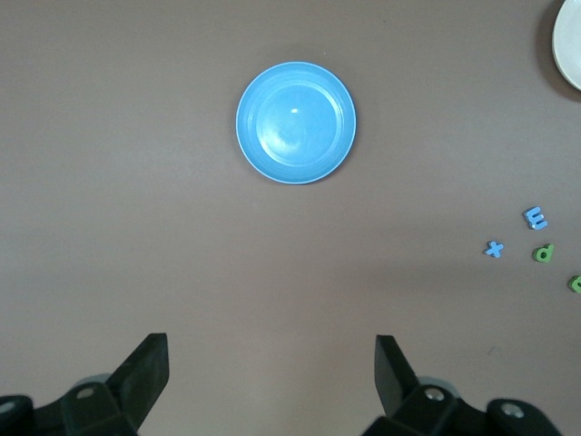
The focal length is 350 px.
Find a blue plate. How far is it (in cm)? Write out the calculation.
Location: (295, 117)
Opposite edges: (295, 62), (295, 183)
Size in pixels = 183 - 62 = 121 px
True size ≈ 19.9 cm
Distance = focal length · true size / size in pixels = 350 · 19.9 / 121 = 57.6 cm
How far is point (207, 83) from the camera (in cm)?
60.7
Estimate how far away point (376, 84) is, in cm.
59.3
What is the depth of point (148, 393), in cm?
13.1
